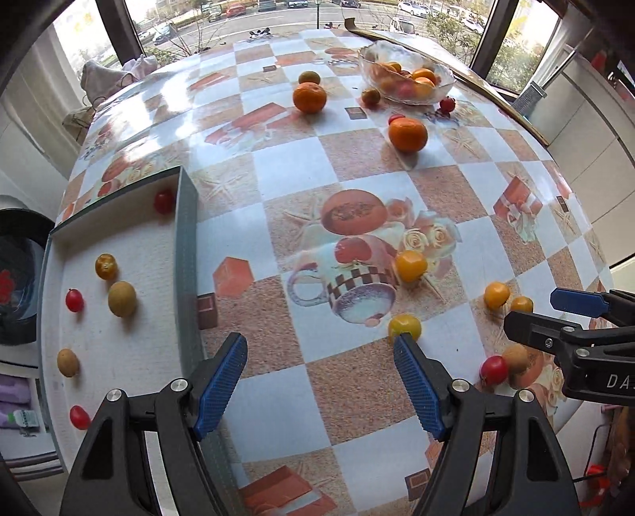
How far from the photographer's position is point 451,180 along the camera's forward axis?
0.201 m

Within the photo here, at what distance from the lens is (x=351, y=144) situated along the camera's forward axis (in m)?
0.211

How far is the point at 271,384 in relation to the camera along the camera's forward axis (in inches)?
5.79

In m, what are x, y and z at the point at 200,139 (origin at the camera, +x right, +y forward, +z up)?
(-0.131, 0.216, 0.145)

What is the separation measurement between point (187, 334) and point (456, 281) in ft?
0.637

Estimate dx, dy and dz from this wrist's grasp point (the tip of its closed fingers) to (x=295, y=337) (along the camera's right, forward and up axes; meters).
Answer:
(-0.016, 0.027, -0.009)

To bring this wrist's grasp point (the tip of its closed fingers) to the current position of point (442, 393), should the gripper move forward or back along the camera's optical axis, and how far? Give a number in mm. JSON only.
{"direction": "back", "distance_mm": 63}

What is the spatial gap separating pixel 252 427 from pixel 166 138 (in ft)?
1.024

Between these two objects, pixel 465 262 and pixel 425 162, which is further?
pixel 425 162

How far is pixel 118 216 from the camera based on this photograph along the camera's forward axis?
178mm

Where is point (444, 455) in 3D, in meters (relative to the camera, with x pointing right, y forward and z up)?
(0.033, 0.045, -0.048)

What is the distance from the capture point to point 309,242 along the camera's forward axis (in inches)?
7.02

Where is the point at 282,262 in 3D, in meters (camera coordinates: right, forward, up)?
(-0.027, 0.173, 0.006)

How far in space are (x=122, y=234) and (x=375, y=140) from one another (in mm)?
266

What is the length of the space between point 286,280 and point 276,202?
0.216 ft

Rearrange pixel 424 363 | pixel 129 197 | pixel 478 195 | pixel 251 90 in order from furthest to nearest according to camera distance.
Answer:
pixel 251 90, pixel 478 195, pixel 129 197, pixel 424 363

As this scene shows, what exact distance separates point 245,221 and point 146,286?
9.9cm

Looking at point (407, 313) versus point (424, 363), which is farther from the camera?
point (407, 313)

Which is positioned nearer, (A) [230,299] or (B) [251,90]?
(A) [230,299]

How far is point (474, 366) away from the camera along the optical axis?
14.9 centimetres

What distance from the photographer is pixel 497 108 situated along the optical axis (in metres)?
0.259

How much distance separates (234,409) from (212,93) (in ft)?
1.210

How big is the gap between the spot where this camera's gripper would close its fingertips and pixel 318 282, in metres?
0.047

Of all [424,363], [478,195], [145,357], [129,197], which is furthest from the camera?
[478,195]

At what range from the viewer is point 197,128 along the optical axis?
22.3 cm

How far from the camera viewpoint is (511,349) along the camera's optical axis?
0.138 metres

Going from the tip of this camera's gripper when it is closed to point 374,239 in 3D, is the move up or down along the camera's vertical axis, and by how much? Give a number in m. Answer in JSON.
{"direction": "up", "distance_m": 0.059}
